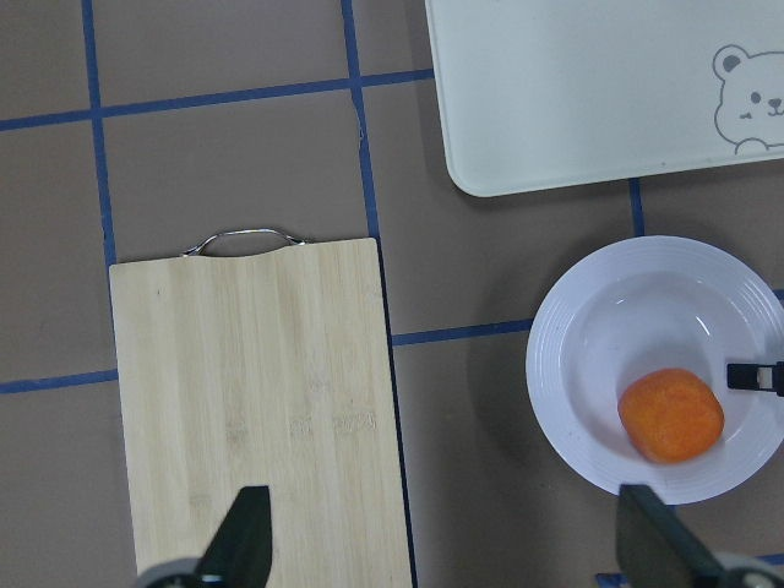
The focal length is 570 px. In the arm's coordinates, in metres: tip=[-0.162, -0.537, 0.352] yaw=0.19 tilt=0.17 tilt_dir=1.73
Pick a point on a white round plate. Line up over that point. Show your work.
White round plate: pixel (652, 303)
Going straight down, the gripper lands at: (411, 382)
Gap right in the picture ~ 0.212 m
Gap up in the picture ~ 0.067 m
Picture right, in the arm's axes = (cos(yaw), sin(yaw)) = (cos(0.19), sin(0.19)) = (0.982, 0.189)
Picture up, in the arm's axes = (-sin(yaw), cos(yaw)) = (-0.189, 0.982)
Move = gap right * picture right + gap up * picture up = 0.212 * (0.982, 0.189) + 0.067 * (-0.189, 0.982) = (0.196, 0.106) m
Target = tip + move = (-0.162, -0.537) + (0.196, 0.106) = (0.034, -0.431) m
Distance to move = sqrt(0.196**2 + 0.106**2) = 0.223 m
Lined up before moving (within 0.02 m)? 0.223 >= 0.02, so no
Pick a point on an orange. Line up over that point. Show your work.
Orange: pixel (670, 413)
Going straight down, the gripper lands at: (411, 382)
Gap right in the picture ~ 0.205 m
Gap up in the picture ~ -0.023 m
Picture right, in the arm's axes = (cos(yaw), sin(yaw)) = (cos(0.19), sin(0.19)) = (0.982, 0.189)
Picture up, in the arm's axes = (-sin(yaw), cos(yaw)) = (-0.189, 0.982)
Move = gap right * picture right + gap up * picture up = 0.205 * (0.982, 0.189) + (-0.023) * (-0.189, 0.982) = (0.206, 0.016) m
Target = tip + move = (-0.162, -0.537) + (0.206, 0.016) = (0.044, -0.521) m
Distance to move = sqrt(0.206**2 + 0.016**2) = 0.207 m
Lined up before moving (within 0.02 m)? 0.207 >= 0.02, so no
